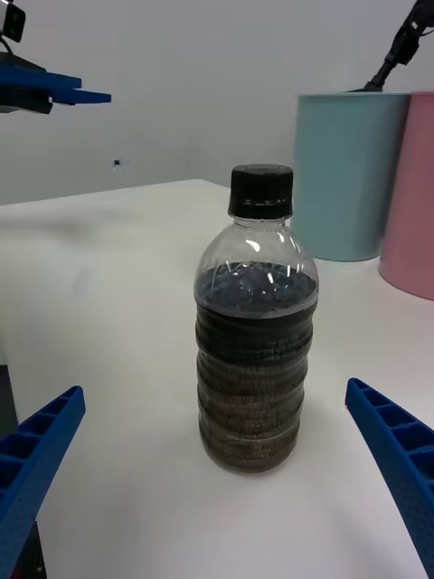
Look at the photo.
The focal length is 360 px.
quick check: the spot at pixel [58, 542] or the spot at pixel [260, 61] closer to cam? the spot at pixel [58, 542]
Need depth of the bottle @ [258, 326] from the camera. around 17.3 cm
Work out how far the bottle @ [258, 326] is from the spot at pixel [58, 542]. around 16.1 cm
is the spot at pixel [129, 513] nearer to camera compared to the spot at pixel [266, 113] yes
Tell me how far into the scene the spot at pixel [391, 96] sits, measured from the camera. around 41.9 cm
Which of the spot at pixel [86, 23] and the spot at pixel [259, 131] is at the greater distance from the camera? the spot at pixel [259, 131]
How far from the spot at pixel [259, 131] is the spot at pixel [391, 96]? around 145.9 cm
